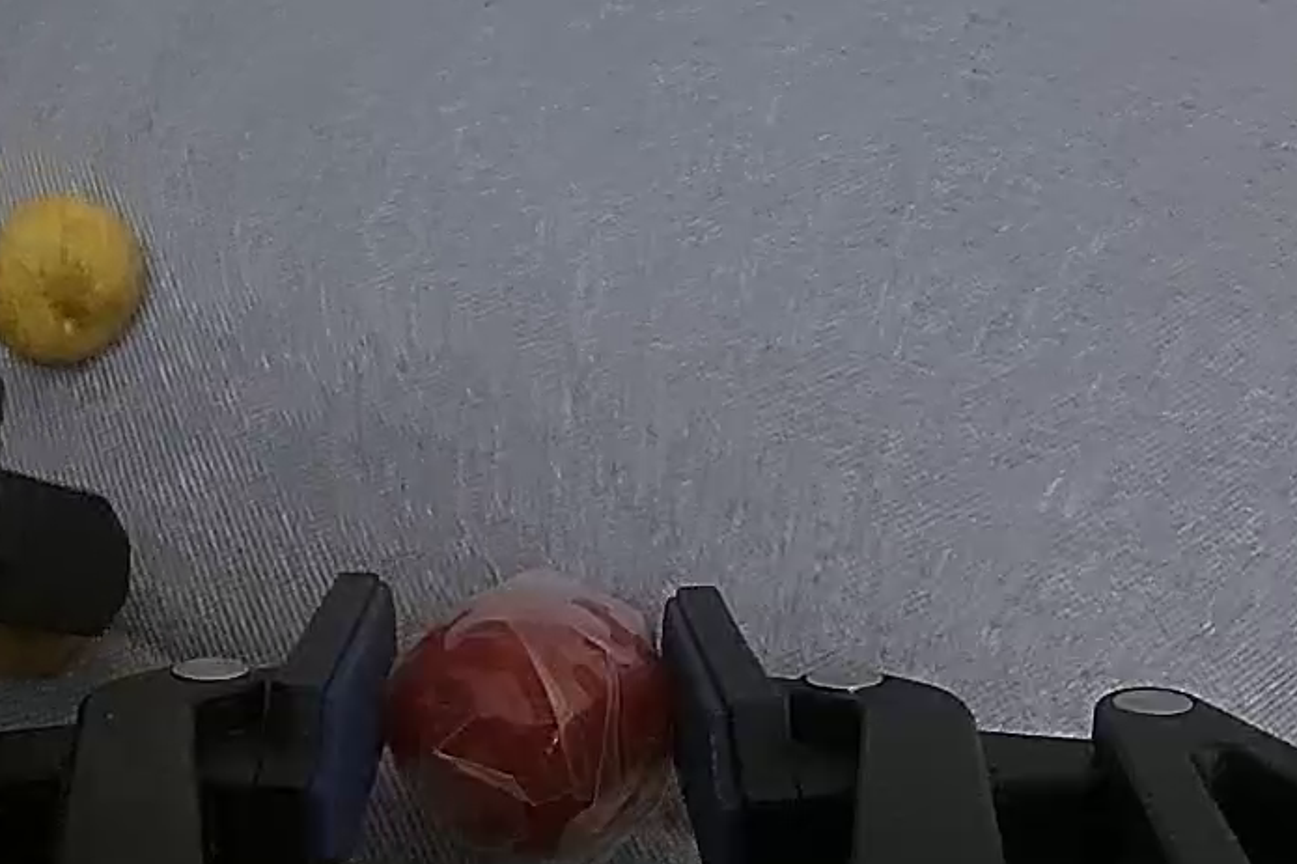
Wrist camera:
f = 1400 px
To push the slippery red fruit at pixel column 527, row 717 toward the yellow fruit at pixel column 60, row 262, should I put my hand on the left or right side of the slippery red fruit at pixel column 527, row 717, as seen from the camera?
right
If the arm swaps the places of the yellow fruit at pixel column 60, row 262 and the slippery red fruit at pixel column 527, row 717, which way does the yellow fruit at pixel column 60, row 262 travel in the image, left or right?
right
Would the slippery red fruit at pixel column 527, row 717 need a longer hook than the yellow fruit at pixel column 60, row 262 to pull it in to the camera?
no
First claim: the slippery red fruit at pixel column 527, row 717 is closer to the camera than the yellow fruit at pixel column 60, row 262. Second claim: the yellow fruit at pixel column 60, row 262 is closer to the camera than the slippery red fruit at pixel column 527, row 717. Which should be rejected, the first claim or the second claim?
the second claim
